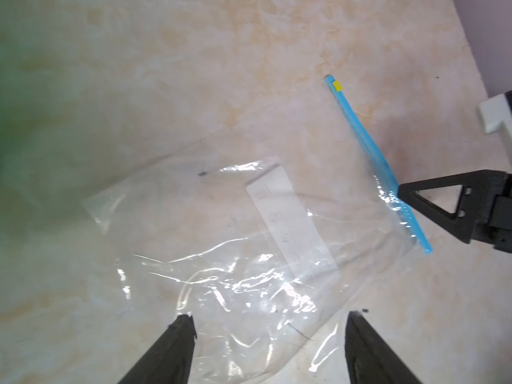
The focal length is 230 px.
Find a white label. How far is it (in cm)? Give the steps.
Pixel: (294, 232)
Edges: (262, 174), (318, 274)
Apparent size = √((318 - 262)² + (274 - 174)²) = 115 px
Real size ≈ 12.7 cm
Distance from the camera = focal length × real size / apparent size = 230 × 12.7 / 115 = 25.4 cm
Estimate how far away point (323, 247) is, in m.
0.279
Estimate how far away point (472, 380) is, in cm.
32.4
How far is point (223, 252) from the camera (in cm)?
23.9
